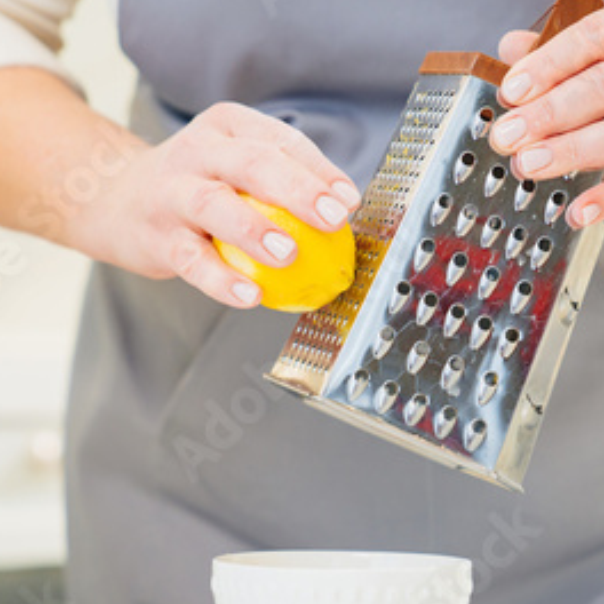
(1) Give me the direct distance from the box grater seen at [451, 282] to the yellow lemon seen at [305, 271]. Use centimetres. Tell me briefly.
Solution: Around 7.2 centimetres.
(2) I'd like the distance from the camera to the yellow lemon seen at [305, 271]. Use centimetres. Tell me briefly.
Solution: Depth: 95.1 centimetres.
